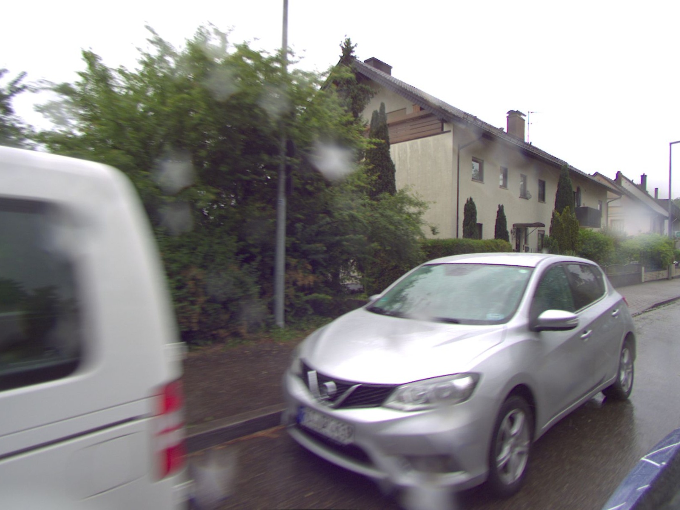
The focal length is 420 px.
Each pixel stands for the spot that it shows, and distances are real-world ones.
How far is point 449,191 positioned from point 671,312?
8.34 metres

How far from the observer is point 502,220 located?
19104 millimetres

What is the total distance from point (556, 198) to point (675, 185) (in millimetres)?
8603

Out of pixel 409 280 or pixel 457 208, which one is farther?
pixel 457 208

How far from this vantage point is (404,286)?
4.29 metres

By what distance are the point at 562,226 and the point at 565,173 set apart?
6622 mm

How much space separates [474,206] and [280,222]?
11.4 m

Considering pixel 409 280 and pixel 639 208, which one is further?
pixel 639 208

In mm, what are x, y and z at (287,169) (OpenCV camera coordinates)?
(-1012, -1547, 7924)

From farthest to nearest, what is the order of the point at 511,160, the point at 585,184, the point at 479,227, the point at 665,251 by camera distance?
the point at 585,184 → the point at 665,251 → the point at 511,160 → the point at 479,227

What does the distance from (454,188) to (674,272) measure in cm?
2035

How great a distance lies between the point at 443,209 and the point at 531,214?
8743mm

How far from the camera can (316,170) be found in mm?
8279

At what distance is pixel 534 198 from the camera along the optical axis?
79.9ft

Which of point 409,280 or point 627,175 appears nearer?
point 409,280

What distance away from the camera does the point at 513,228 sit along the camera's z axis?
73.1ft

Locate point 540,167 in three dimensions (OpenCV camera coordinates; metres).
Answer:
(11.56, -4.87, 25.03)

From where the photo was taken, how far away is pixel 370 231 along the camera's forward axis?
9182 millimetres

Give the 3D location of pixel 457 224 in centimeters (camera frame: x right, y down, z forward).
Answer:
(484, -121, 1785)

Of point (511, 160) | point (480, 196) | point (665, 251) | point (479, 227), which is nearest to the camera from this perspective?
point (479, 227)

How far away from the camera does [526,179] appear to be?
941 inches

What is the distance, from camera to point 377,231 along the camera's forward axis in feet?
29.2

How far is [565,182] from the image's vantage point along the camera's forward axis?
78.2 feet
